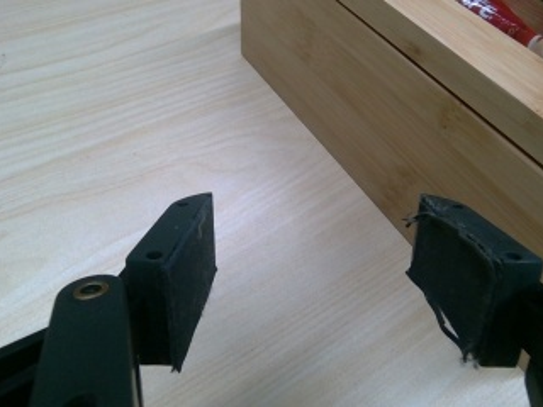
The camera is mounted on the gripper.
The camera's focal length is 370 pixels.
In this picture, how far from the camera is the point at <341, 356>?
Roughly 142 mm.

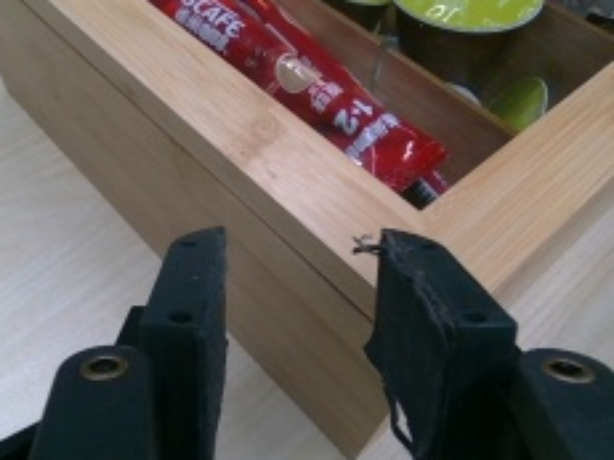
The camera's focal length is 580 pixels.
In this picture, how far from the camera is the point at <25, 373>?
Roughly 186 mm.

